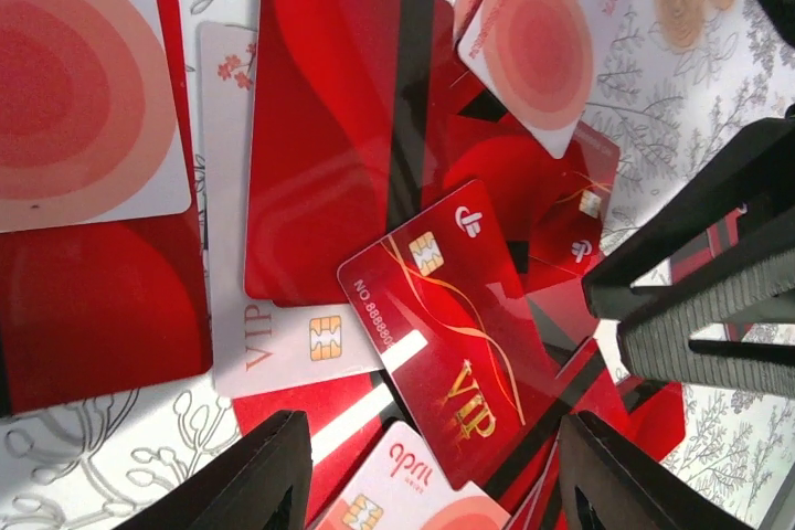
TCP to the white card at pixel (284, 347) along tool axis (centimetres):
2.7
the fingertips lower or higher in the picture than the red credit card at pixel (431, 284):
lower
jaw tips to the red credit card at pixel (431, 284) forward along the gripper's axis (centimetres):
5.3
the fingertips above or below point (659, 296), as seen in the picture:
below
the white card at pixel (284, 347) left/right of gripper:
left
